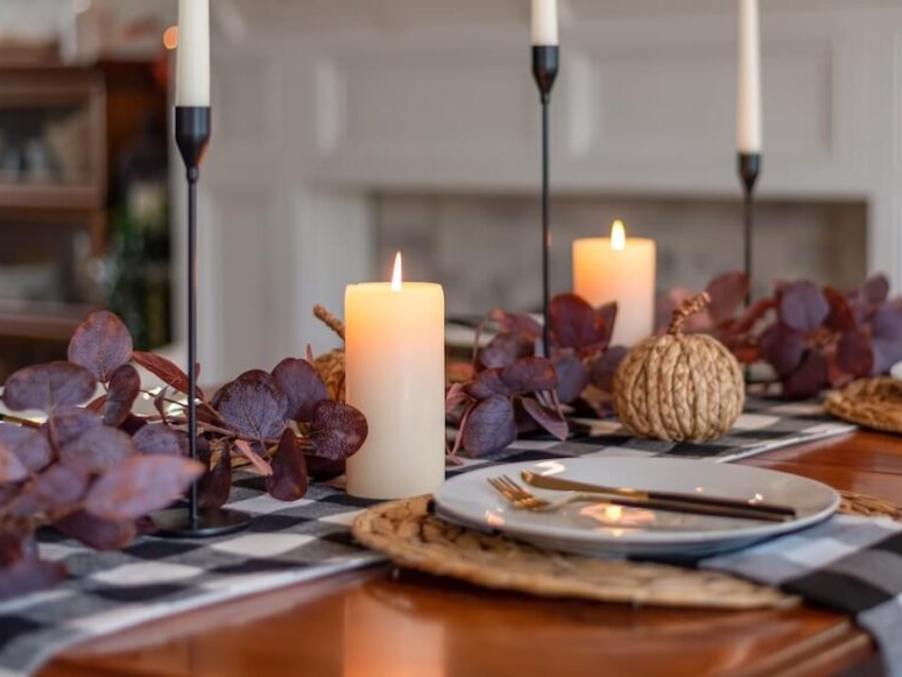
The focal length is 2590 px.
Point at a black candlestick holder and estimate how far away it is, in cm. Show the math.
Position in the image: (192, 514)
Edges: (192, 106), (197, 535)
Apparent size = sqrt((197 - 192)^2 + (535 - 106)^2) = 429 px
True size ≈ 29.3 cm
Depth = focal length * true size / apparent size = 2590 * 29.3 / 429 = 176.9 cm
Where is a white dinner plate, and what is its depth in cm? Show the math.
Position in the image: (638, 522)
Edges: (436, 505), (838, 502)
Apparent size = sqrt((838 - 436)^2 + (505 - 502)^2) = 402 px
True size ≈ 26.8 cm
Depth = focal length * true size / apparent size = 2590 * 26.8 / 402 = 172.7 cm
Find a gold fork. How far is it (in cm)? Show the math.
Position in the image: (654, 503)
Edges: (492, 487), (786, 517)
Apparent size = sqrt((786 - 492)^2 + (517 - 487)^2) = 296 px
True size ≈ 20.3 cm
Depth = focal length * true size / apparent size = 2590 * 20.3 / 296 = 177.6 cm
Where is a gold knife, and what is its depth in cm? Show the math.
Position in the image: (656, 495)
Edges: (520, 473), (794, 512)
Apparent size = sqrt((794 - 520)^2 + (512 - 473)^2) = 277 px
True size ≈ 19.4 cm
Depth = focal length * true size / apparent size = 2590 * 19.4 / 277 = 181.4 cm
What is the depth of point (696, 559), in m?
1.646
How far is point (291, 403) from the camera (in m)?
1.879
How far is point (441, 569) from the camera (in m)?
1.621
